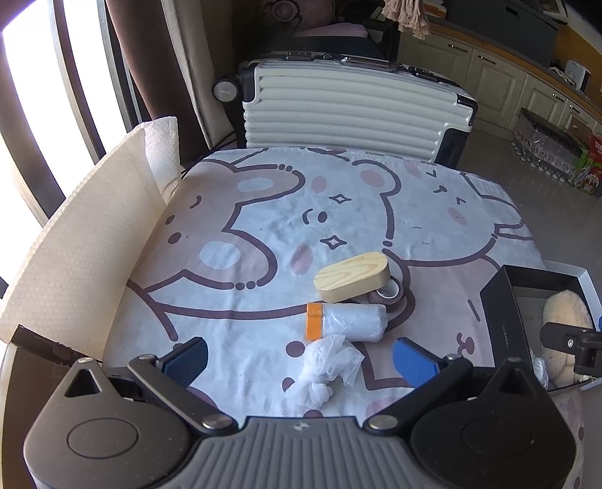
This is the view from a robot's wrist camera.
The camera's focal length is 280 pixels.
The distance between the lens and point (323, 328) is 288 mm.
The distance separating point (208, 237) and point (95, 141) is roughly 294 mm.
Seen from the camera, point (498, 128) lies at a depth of 1077 mm.
